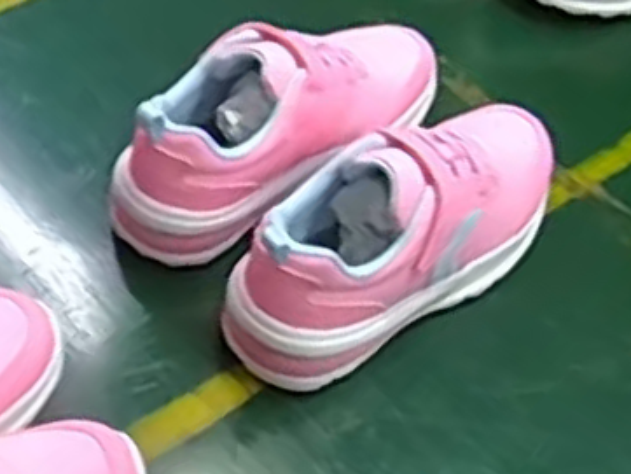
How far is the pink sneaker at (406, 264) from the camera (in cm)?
59.8
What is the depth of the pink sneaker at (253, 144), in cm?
65.6
